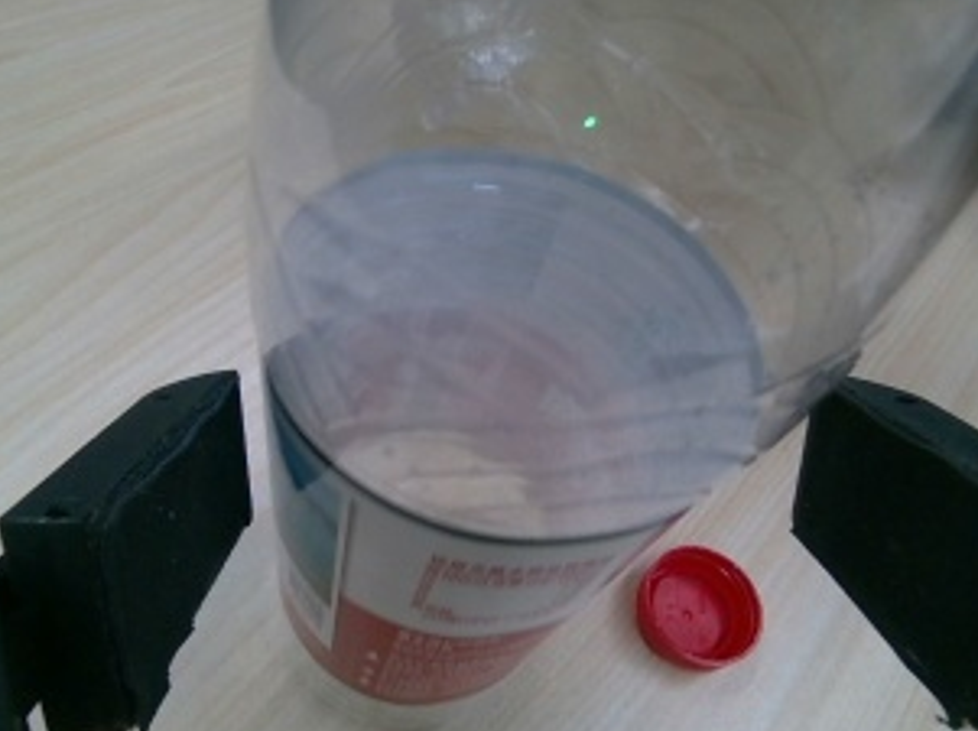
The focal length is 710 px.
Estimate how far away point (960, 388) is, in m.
0.268
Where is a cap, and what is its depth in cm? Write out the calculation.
Location: (700, 605)
Edges: (656, 653), (739, 570)
Span in pixels = √((739 − 656)² + (653 − 570)²) = 117 px
Real span ≈ 3.4 cm
Depth = focal length × real span ÷ span in pixels = 710 × 3.4 ÷ 117 = 20.6 cm
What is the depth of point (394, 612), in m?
0.087
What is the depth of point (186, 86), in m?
0.308
